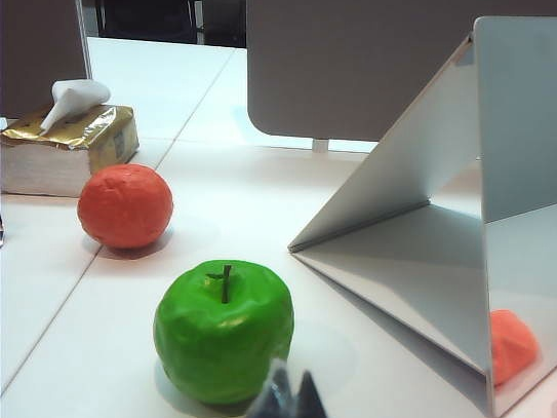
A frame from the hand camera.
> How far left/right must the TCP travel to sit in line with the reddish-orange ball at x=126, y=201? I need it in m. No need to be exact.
I'd say 0.16 m to the left.
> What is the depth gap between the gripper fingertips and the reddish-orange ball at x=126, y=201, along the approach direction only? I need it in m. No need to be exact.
About 0.26 m along the axis.
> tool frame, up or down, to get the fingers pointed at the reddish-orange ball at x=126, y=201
You'd move down.
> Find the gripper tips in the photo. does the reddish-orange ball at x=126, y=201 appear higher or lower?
The reddish-orange ball at x=126, y=201 is higher in the photo.
